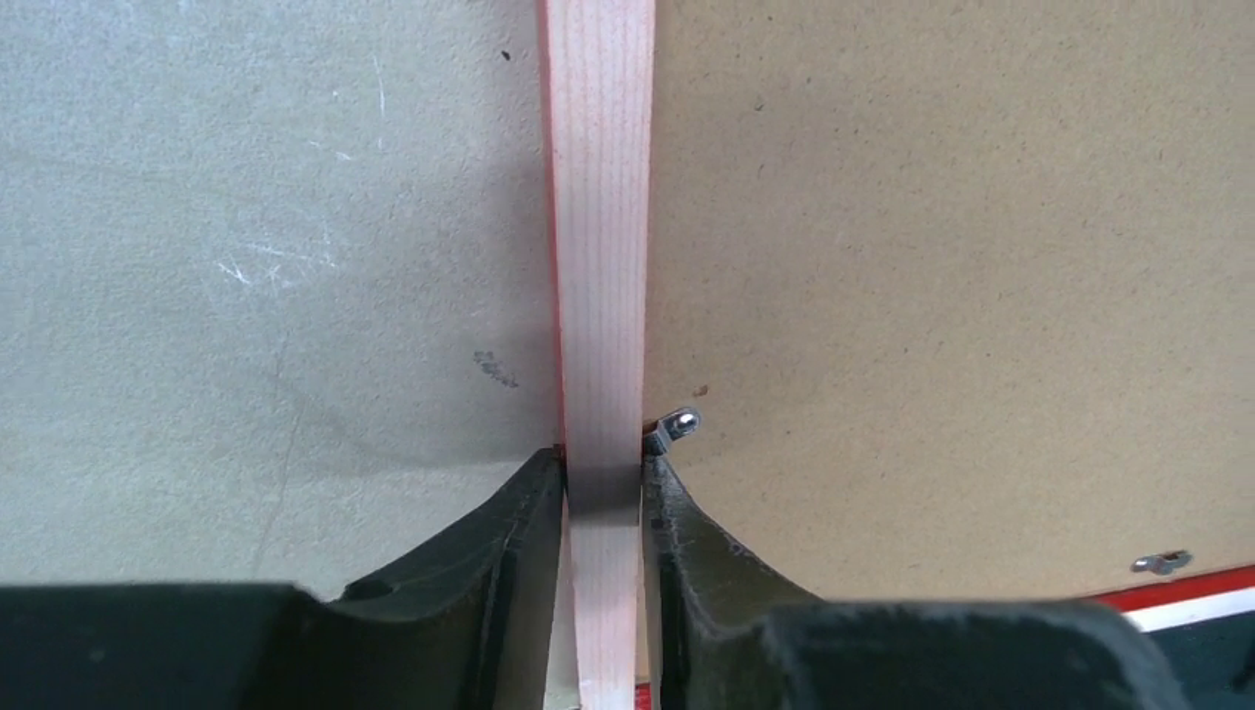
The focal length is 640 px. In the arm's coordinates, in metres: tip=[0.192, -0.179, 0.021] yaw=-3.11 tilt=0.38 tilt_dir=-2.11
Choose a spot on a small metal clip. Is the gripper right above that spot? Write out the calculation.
Small metal clip: pixel (672, 428)
Where the gripper would land: (603, 465)
Error right in the picture ≈ 0.018 m
Error up in the picture ≈ 0.002 m
Picture right, in the arm's axes = (cos(yaw), sin(yaw)) = (cos(-3.11), sin(-3.11)) = (-1.000, -0.032)
Picture up, in the arm's axes = (-sin(yaw), cos(yaw)) = (0.032, -1.000)
Move = error right × picture right + error up × picture up = 0.018 × (-1.000, -0.032) + 0.002 × (0.032, -1.000) = (-0.018, -0.003) m
Goal = tip + move = (0.192, -0.179) + (-0.018, -0.003) = (0.174, -0.182) m
Length of the move = √((-0.018)² + (-0.003)²) = 0.018 m
Lined up (within 0.02 m)? 0.018 < 0.02, so yes
